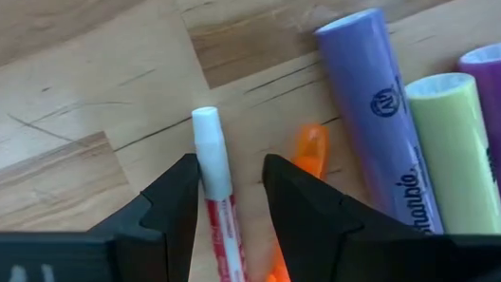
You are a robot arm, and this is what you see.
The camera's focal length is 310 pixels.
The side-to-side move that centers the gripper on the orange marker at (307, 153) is 0.021 metres to the right.
